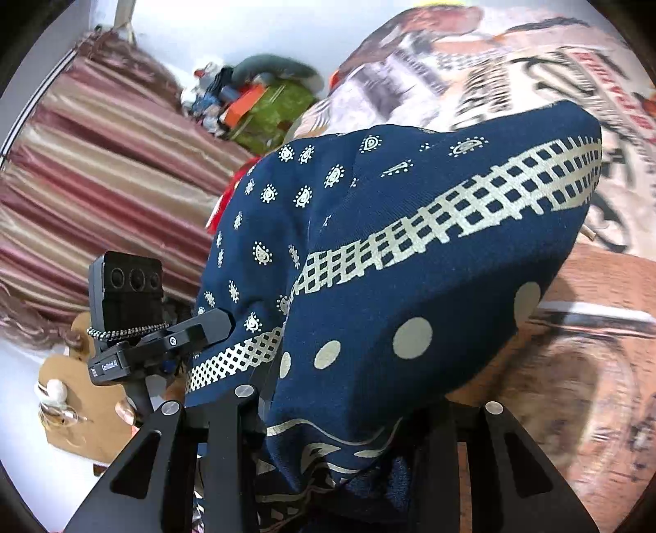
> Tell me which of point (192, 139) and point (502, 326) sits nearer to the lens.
Point (502, 326)
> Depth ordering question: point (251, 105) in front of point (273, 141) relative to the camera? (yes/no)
Yes
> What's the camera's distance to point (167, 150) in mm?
1290 millimeters
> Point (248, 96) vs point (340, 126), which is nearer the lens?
Point (340, 126)
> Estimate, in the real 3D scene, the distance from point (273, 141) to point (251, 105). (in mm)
292 millimeters
